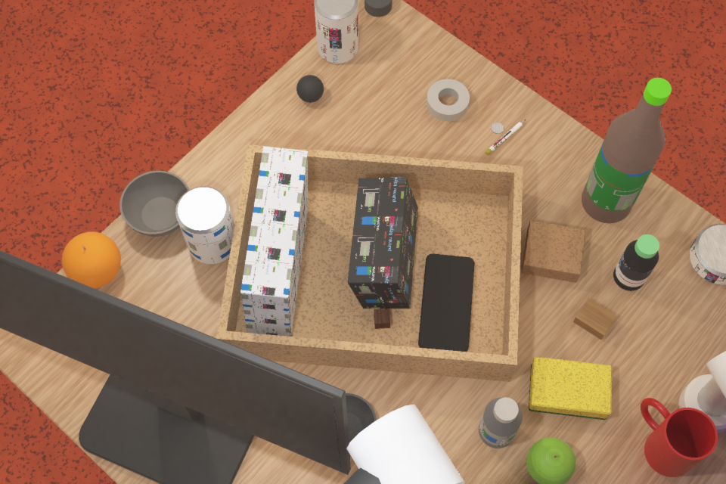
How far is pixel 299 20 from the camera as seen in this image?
8.130ft

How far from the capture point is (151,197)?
1.515 metres

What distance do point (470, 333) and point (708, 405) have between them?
33.0cm

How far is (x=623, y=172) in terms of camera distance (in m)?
1.364

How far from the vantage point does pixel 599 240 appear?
58.61 inches

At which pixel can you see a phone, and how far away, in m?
(446,302), 1.436 m

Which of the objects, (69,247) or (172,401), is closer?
(172,401)

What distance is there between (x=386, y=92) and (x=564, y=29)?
1.014 metres

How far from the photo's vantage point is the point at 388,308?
1.418 m

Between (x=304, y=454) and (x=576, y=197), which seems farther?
(x=576, y=197)

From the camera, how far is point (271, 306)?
129.2 centimetres

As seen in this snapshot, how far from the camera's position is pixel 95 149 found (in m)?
2.325

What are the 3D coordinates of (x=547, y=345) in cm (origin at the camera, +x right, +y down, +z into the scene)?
(25.9, 14.5, 142.0)

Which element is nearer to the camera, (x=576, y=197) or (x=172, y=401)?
(x=172, y=401)

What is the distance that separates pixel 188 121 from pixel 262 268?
3.810 feet

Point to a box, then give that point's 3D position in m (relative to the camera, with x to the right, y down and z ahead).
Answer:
(276, 242), at (-0.110, 0.000, 1.289)

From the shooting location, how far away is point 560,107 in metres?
2.369

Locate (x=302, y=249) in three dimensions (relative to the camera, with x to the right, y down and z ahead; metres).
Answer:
(-0.088, 0.012, 1.481)

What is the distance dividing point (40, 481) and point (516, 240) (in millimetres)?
1144
